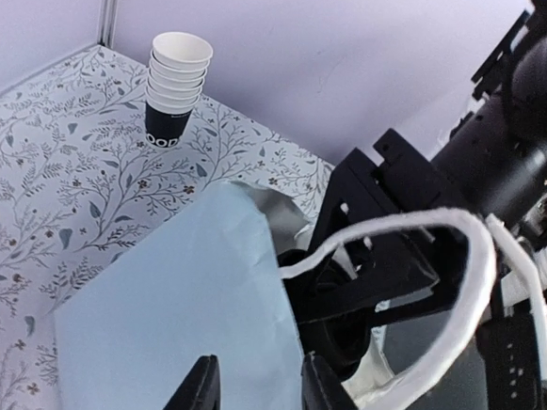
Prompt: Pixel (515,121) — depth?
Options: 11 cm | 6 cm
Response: 11 cm

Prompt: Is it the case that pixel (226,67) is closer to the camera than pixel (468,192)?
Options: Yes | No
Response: No

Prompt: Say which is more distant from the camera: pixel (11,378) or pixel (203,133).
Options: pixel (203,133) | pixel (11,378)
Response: pixel (203,133)

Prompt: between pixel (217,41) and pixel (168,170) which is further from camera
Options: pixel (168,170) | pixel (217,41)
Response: pixel (217,41)

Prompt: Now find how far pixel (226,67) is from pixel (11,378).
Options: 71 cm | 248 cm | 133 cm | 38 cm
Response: 71 cm

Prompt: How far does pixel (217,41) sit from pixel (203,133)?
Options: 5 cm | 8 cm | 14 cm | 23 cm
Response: 23 cm

